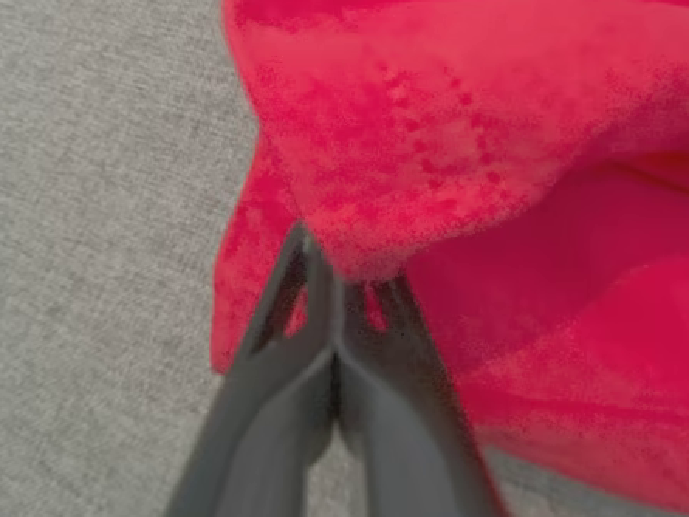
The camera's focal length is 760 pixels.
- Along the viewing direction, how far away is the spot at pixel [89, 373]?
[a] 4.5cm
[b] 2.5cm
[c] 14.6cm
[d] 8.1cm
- [c]
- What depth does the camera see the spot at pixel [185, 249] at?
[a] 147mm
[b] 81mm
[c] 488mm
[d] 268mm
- [a]
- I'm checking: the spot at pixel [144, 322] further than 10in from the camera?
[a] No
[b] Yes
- [a]
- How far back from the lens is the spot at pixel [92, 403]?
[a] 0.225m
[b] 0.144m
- [b]
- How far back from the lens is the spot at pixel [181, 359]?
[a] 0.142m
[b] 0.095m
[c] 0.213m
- [a]
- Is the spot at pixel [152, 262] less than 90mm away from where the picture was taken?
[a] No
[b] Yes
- [a]
